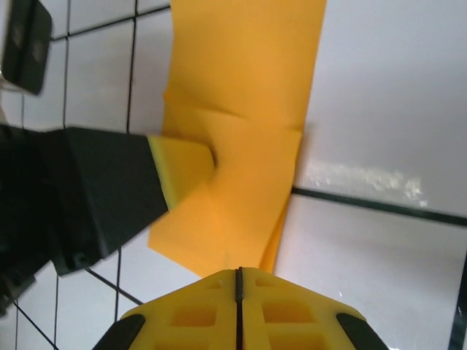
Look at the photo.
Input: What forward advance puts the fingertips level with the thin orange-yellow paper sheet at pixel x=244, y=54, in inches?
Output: 3.7 in
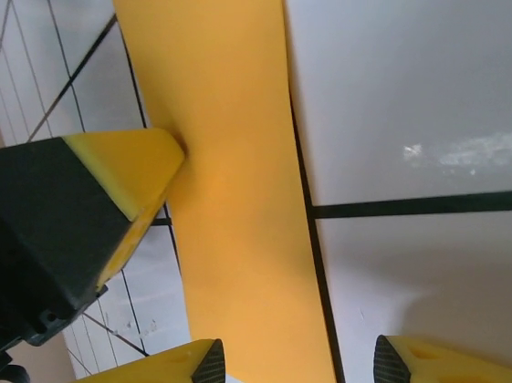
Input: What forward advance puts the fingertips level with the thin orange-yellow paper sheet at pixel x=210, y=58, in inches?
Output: 2.7 in
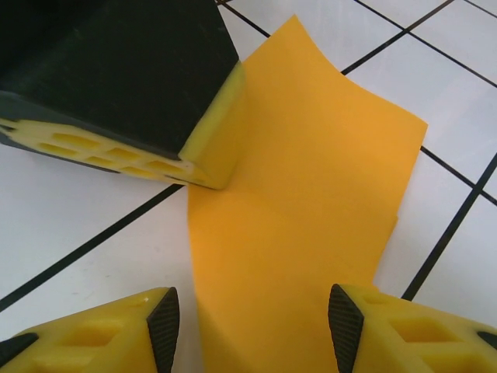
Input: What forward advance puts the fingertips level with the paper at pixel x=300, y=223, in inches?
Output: 1.7 in
